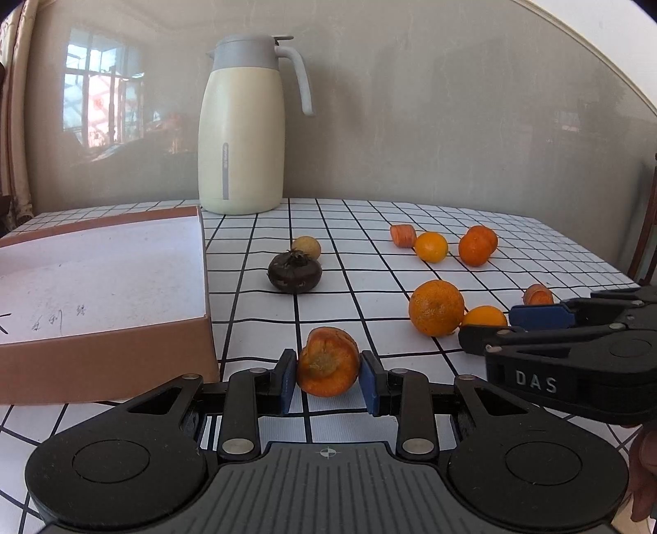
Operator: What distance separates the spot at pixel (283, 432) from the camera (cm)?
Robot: 13.6 centimetres
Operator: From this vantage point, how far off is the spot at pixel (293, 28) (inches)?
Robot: 16.2 inches
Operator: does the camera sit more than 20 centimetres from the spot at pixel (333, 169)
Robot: yes
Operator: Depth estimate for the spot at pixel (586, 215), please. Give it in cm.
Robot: 67.3 centimetres
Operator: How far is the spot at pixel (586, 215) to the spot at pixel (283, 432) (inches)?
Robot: 39.5 inches
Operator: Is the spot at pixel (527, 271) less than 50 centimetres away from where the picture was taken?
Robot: yes
